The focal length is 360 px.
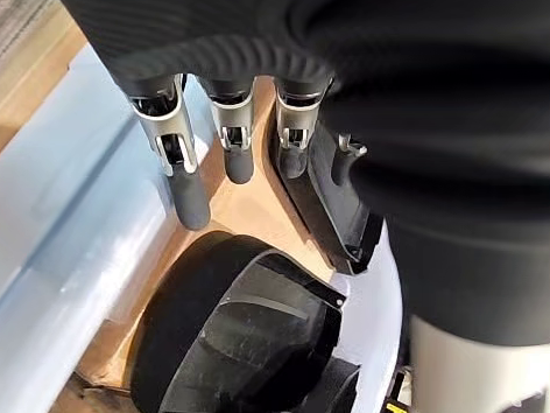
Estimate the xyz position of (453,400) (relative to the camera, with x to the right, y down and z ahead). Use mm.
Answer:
(35, 38, 69)

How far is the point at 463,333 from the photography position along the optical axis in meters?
0.062

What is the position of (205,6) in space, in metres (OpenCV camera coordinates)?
(-0.012, -0.035, 0.069)

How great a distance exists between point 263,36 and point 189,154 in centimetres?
8.8

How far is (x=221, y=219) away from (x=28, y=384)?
0.142 meters

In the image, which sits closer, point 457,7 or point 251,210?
point 457,7

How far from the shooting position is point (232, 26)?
0.073 m

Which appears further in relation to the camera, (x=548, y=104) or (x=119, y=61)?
(x=119, y=61)

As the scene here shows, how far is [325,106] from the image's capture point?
0.232 ft

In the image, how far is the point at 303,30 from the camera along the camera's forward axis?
0.063m

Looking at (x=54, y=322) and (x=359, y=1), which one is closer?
(x=359, y=1)

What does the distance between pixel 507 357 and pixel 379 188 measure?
36 millimetres

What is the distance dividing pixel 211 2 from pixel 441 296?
2.52 inches

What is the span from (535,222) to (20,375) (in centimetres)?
18.5

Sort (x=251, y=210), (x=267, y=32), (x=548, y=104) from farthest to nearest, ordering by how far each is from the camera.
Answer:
(x=251, y=210), (x=267, y=32), (x=548, y=104)

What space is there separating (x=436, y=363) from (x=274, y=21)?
0.068m

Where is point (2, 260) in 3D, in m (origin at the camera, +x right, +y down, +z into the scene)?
(-0.131, 0.026, 0.169)

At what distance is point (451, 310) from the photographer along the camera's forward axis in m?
0.062

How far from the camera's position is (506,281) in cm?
5.5

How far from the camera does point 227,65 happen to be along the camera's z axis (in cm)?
8.7

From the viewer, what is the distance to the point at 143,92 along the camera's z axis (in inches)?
4.51

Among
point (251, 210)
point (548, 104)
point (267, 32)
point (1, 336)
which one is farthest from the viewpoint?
point (251, 210)

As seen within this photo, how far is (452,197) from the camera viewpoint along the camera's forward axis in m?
0.054
